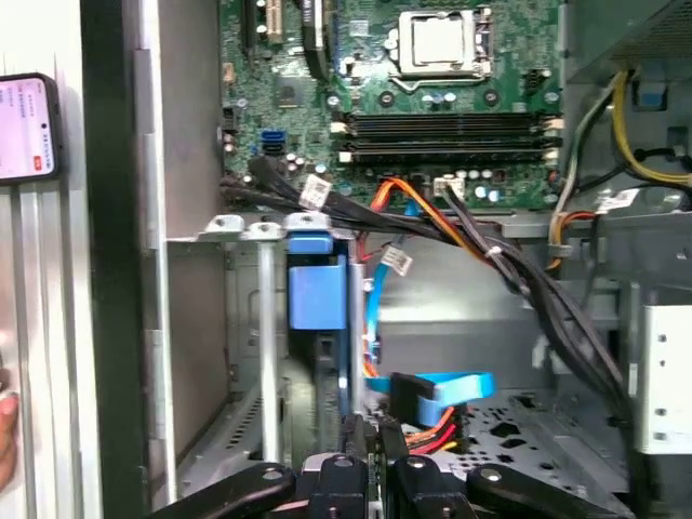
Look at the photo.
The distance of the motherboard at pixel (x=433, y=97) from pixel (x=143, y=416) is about 10.6 inches.
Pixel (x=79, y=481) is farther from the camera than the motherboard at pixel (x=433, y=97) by 1.9 inches.
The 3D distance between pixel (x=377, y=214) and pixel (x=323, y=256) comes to 3.1 inches.
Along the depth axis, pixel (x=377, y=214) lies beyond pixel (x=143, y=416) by 3.2 inches.
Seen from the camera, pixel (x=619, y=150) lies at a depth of 11.0 inches.
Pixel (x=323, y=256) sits 7.1 inches from the camera.
